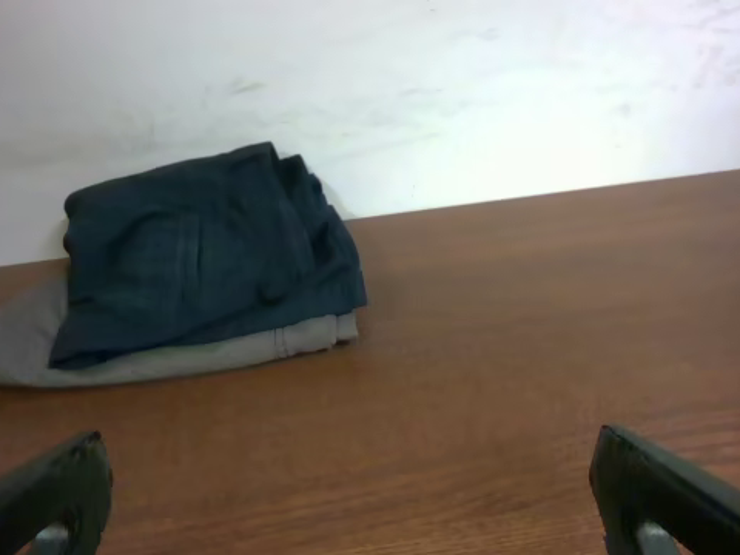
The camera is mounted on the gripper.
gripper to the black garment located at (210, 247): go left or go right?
Pretty sure it's left.
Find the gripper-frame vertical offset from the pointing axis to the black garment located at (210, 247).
It's 9.7 centimetres down in the gripper's frame.
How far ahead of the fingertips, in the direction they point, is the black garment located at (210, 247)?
33.7 centimetres forward.
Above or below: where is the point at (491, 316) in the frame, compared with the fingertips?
In the frame, the point at (491, 316) is above the fingertips.
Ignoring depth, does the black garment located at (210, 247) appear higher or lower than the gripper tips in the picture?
In the picture, the black garment located at (210, 247) appears higher than the gripper tips.
